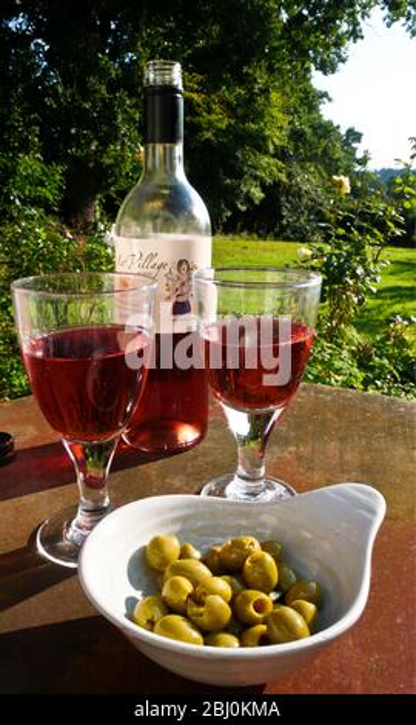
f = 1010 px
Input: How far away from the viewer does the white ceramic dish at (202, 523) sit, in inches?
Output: About 23.0 inches
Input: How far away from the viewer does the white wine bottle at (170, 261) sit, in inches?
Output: About 27.4 inches
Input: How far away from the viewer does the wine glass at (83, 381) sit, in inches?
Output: About 23.4 inches
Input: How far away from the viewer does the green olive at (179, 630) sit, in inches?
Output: About 19.4 inches
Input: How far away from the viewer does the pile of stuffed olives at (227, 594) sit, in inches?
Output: About 20.7 inches
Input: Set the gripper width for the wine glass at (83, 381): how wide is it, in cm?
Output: About 6.9 centimeters
